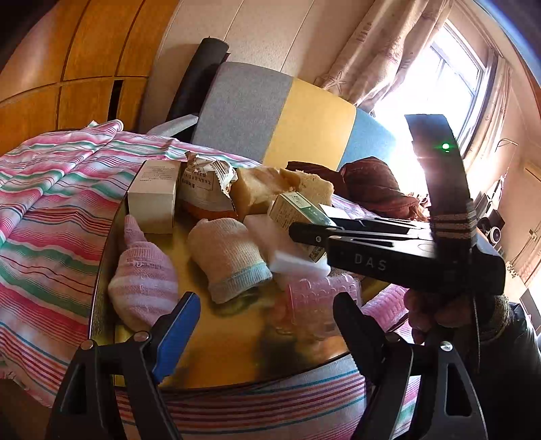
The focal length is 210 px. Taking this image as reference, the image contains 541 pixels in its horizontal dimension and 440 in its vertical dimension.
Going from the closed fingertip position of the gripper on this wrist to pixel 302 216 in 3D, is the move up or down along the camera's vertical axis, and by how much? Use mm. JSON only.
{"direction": "up", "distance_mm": 53}

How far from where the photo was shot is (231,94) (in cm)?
82.2

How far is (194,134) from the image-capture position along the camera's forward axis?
2.919 ft

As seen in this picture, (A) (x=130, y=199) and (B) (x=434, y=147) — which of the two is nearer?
(B) (x=434, y=147)

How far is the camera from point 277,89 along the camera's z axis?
0.829 meters

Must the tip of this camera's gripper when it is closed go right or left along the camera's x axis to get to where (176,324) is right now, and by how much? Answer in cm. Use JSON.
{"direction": "left", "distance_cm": 4.1}

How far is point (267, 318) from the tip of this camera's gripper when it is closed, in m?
0.068

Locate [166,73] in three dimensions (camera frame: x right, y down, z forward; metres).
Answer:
(-0.625, -1.020, 0.887)

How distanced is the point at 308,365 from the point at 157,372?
0.140 meters

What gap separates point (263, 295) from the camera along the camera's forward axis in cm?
20.3

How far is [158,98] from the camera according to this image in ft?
3.219

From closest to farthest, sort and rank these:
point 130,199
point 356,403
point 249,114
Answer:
point 356,403 → point 130,199 → point 249,114

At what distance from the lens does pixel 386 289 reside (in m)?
0.175

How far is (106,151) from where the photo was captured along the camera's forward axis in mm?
307

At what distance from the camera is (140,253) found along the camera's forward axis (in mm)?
134

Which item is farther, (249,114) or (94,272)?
(249,114)

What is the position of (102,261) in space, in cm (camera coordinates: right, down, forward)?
(-10.8, 1.6, 10.5)

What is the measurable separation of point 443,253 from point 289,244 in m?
0.135

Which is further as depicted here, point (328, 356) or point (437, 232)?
point (328, 356)

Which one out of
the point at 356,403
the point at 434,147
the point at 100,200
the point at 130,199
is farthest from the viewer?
the point at 100,200

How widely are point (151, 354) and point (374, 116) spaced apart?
1.420 m

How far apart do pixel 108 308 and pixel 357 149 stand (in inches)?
46.28

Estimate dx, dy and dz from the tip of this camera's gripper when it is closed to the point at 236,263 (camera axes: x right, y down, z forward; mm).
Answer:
(-23, -13, 33)

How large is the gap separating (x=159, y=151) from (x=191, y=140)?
24.49 inches

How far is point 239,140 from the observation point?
921 millimetres

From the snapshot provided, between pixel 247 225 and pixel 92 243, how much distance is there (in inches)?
6.90

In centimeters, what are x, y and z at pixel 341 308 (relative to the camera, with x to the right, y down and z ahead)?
(3.9, 3.8, 9.9)
